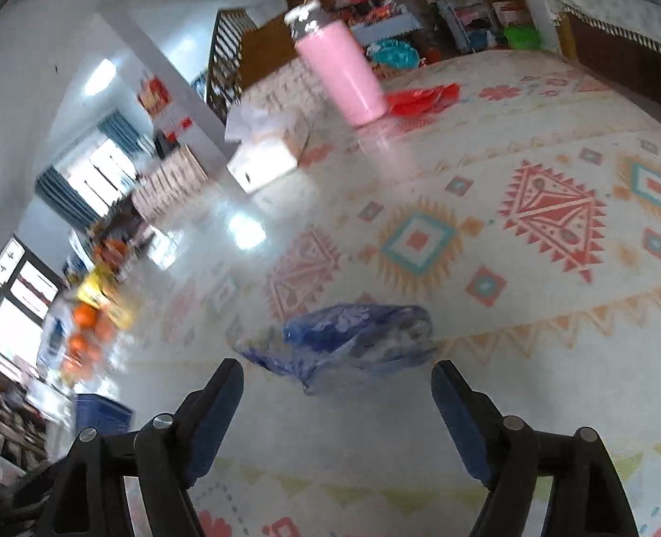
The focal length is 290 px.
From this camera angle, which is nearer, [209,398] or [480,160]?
[209,398]

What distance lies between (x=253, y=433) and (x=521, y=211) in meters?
0.212

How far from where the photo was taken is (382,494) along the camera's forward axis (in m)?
0.096

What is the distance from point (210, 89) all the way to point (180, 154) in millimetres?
2879

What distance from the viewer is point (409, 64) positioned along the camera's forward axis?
181.0cm

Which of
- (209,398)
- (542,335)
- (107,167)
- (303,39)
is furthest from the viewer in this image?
(107,167)

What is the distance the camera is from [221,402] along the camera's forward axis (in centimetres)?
8.4

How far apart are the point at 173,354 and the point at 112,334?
0.326 m

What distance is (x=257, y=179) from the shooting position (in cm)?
38.2

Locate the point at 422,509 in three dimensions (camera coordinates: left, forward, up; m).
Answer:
(-0.037, 0.083, -0.098)

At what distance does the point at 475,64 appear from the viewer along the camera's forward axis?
340mm

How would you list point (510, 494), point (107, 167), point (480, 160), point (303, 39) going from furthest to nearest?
point (107, 167) → point (303, 39) → point (480, 160) → point (510, 494)

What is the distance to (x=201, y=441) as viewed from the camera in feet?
0.215

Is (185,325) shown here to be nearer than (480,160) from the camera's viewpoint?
No

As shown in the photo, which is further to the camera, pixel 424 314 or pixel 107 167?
pixel 107 167

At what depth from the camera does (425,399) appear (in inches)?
4.57

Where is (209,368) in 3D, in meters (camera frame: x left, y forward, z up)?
(0.099, 0.211, -0.080)

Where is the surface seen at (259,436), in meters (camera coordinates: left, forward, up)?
(0.043, 0.148, -0.099)

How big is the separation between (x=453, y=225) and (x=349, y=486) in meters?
0.160

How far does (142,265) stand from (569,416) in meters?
0.740

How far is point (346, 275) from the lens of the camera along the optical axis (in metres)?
0.194

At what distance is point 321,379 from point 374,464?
0.057m

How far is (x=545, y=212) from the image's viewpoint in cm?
13.7
